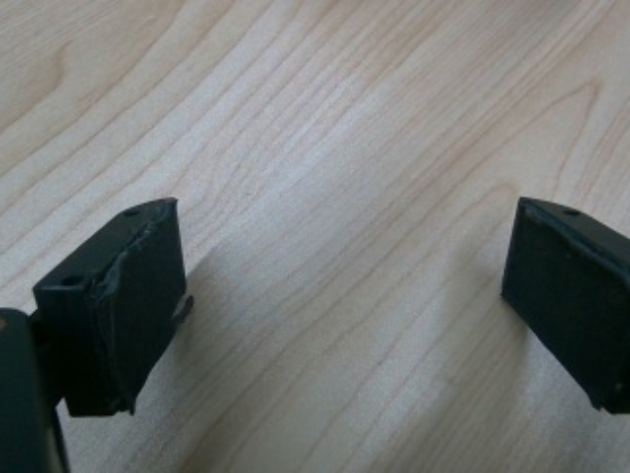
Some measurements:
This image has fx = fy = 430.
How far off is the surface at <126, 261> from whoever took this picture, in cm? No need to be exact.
7cm
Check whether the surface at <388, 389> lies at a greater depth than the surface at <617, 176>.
no
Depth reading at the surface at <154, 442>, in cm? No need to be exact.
9cm
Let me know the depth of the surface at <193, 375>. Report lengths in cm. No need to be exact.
9cm
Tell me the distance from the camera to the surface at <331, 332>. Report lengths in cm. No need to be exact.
10cm
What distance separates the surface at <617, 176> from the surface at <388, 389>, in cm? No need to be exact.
9cm
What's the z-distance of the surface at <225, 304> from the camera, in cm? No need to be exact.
10cm
